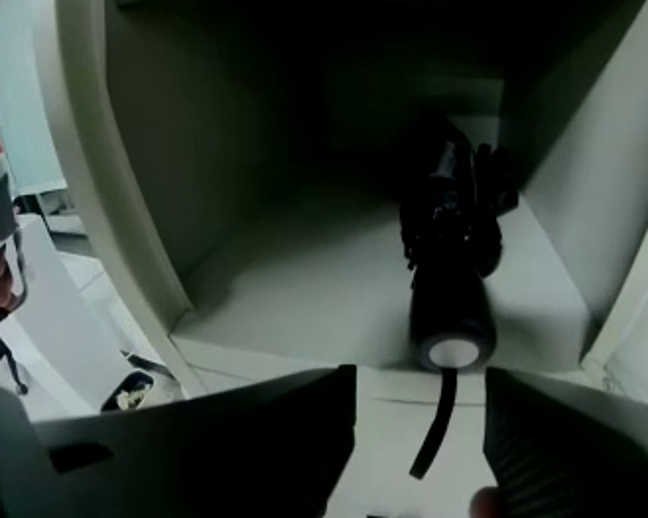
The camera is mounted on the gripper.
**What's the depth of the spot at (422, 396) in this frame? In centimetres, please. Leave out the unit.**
14.9

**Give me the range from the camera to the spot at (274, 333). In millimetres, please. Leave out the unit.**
178

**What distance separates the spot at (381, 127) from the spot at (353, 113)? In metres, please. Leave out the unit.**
0.051

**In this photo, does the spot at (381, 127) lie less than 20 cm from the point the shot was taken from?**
no

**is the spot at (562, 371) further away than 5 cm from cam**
yes

